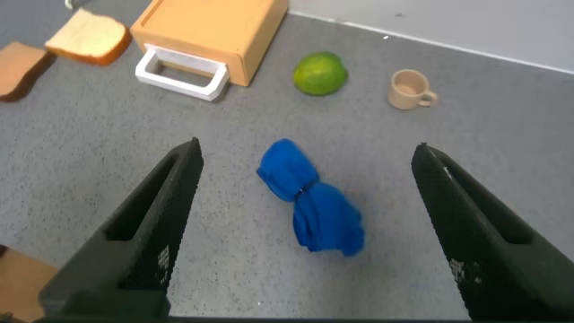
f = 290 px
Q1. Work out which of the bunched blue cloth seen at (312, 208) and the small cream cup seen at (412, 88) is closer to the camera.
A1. the bunched blue cloth

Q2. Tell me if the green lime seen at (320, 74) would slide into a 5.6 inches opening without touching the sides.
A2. yes

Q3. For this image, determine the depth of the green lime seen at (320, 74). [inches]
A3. 17.4 inches

